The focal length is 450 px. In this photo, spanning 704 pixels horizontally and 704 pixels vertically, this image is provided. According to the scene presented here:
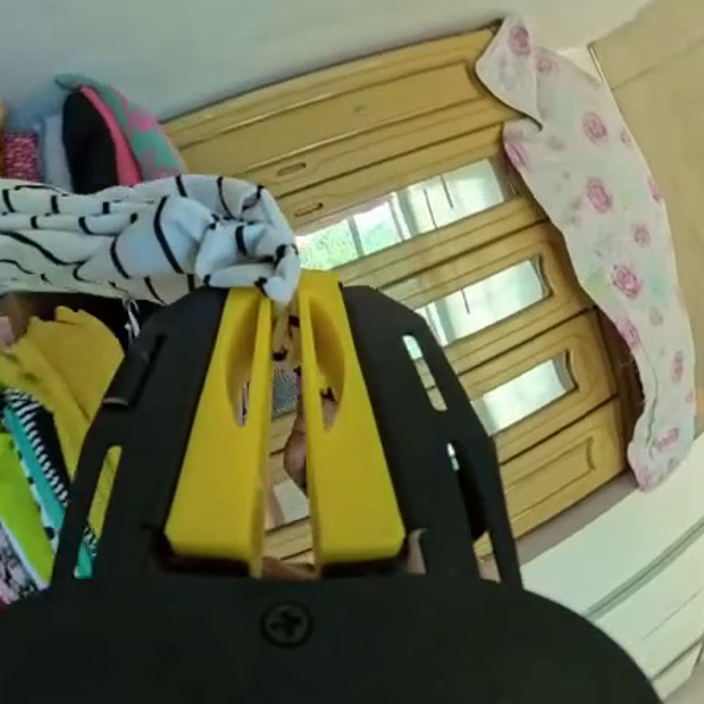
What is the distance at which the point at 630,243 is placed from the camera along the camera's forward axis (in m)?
1.659

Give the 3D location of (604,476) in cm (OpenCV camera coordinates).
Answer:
(115.0, 58.2, 185.5)

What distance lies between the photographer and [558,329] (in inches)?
69.89

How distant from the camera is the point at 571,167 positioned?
1625 millimetres

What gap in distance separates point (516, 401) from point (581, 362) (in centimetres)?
33.7

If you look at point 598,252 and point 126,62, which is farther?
point 598,252

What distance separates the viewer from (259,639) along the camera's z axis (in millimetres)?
50

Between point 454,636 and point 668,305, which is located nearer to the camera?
point 454,636

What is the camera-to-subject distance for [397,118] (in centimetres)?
149.6

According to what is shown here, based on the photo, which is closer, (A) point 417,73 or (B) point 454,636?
(B) point 454,636

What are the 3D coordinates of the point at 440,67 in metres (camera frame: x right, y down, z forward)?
(0.379, -1.092, 1.521)

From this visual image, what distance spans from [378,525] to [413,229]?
1616 mm

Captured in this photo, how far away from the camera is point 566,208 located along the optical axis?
1.606m

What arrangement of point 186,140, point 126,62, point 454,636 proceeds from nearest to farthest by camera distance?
point 454,636 < point 126,62 < point 186,140

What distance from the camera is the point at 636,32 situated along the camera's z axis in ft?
6.263

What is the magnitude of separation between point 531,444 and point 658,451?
654mm

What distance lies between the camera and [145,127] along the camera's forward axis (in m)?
0.932

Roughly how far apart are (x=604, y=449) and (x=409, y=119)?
1.610 metres

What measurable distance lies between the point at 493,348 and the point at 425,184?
2.218 ft

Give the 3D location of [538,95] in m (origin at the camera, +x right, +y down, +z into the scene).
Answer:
(0.820, -1.034, 1.613)

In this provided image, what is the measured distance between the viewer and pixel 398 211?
1.577m

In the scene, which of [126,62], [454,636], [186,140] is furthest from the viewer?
[186,140]

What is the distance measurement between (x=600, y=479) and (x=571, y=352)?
60.7 cm
